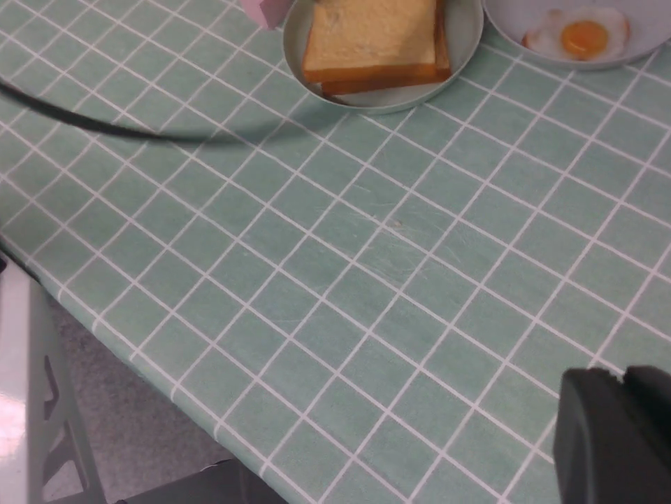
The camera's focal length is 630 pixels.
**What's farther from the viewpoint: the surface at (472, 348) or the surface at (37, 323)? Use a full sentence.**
Of the surface at (472, 348) and the surface at (37, 323), the more remote from the camera is the surface at (37, 323).

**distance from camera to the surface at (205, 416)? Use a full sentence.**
The surface at (205, 416) has a depth from the camera of 0.478 m.

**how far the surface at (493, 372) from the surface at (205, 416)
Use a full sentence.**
The distance of the surface at (493, 372) from the surface at (205, 416) is about 0.215 m.

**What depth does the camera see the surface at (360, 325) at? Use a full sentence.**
The z-distance from the camera to the surface at (360, 325) is 0.486 m.

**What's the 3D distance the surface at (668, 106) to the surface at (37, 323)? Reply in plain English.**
Straight-line distance, the surface at (668, 106) to the surface at (37, 323): 0.556 m.

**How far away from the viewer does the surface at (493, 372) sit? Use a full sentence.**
Judging by eye, the surface at (493, 372) is 0.450 m from the camera.

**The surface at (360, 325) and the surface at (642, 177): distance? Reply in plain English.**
Straight-line distance, the surface at (360, 325) to the surface at (642, 177): 0.251 m.

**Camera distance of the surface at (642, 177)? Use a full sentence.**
In this image, the depth of the surface at (642, 177) is roughly 0.494 m.

